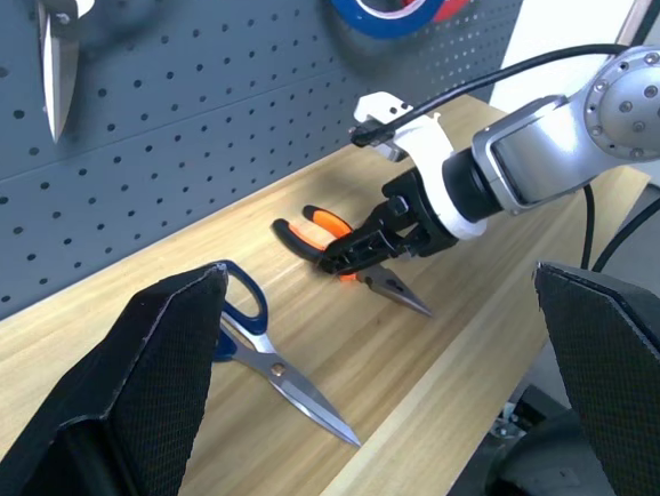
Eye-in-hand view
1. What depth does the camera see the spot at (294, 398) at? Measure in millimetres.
295
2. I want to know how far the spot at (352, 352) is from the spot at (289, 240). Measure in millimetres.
120
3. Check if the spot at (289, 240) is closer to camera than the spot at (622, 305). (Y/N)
N.
